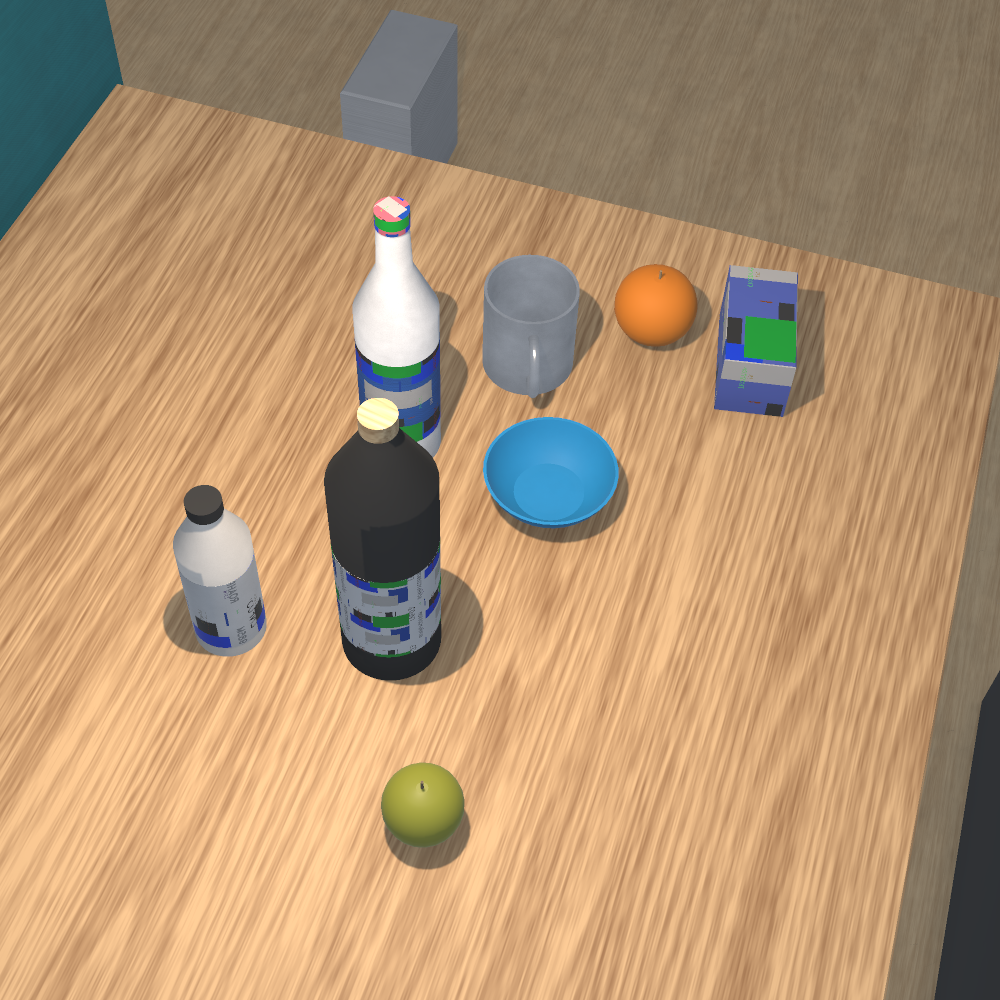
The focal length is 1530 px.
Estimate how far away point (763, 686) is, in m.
1.337
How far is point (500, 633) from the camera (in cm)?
136.2
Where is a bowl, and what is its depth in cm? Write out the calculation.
Position in the image: (550, 472)
Endpoints: (483, 472), (617, 472)
Span in pixels = 617 - 483 = 134 px
Real span ≈ 12.5 cm
Depth = focal length * real span / span in pixels = 1530 * 12.5 / 134 = 142.7 cm
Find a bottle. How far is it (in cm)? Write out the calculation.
Position in the image: (385, 546)
Endpoints: (330, 540), (439, 538)
Span in pixels = sqrt((439 - 330)^2 + (540 - 538)^2) = 109 px
Real span ≈ 8.5 cm
Depth = focal length * real span / span in pixels = 1530 * 8.5 / 109 = 119.3 cm
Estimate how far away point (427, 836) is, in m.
1.203
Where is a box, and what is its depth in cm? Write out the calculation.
Position in the image: (757, 341)
Endpoints: (753, 413), (761, 269)
Span in pixels = sqrt((761 - 753)^2 + (413 - 269)^2) = 144 px
Real span ≈ 14.7 cm
Depth = focal length * real span / span in pixels = 1530 * 14.7 / 144 = 156.2 cm
